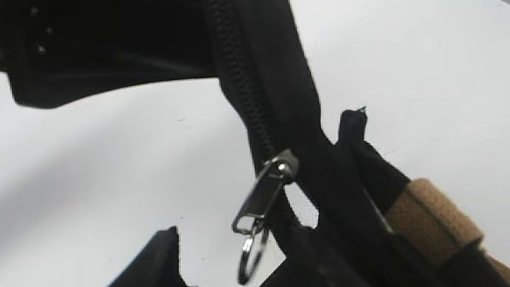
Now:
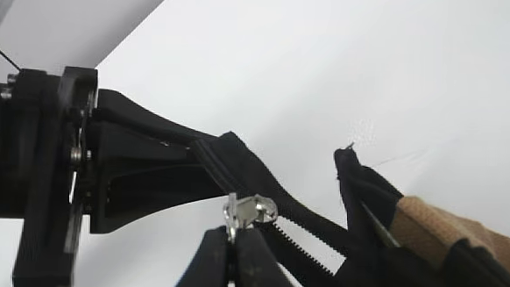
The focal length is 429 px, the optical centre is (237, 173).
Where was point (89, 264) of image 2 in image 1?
[5, 202]
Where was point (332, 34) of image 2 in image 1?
[324, 9]
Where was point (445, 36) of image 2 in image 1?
[438, 37]
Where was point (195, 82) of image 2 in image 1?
hidden
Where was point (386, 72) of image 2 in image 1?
[373, 60]
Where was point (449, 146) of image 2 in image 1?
[424, 148]
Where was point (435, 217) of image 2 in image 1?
[451, 206]
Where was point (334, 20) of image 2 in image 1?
out of view
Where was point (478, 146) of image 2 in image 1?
[452, 154]
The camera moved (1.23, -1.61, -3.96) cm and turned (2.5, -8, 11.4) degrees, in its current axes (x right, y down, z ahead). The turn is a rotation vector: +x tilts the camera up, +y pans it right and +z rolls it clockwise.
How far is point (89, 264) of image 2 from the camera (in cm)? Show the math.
Match in image 1: (5, 202)
Lens distortion: small
Corrected for the turn = (5, 202) rotated by (-2.5, 8, -11.4) degrees = (87, 256)
Parallax in y = 256 − 264 = -8 px, too small to triangulate
Estimated depth ≈ 44.2 cm
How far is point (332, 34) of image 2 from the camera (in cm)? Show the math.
Match in image 1: (324, 9)
Lens distortion: small
Corrected for the turn = (324, 9) rotated by (-2.5, 8, -11.4) degrees = (353, 5)
Parallax in y = 5 − 34 = -29 px
Pixels from centre = 5 − 173 = -168 px
Depth = (focal length × move down − pixels from centre × move ahead) ÷ parallax = (429 × (-1.61) − (-168) × (-3.96)) ÷ (-29) = (-690.69 − 665.28) ÷ (-29) = -1355.97 ÷ (-29) = 46.8 cm
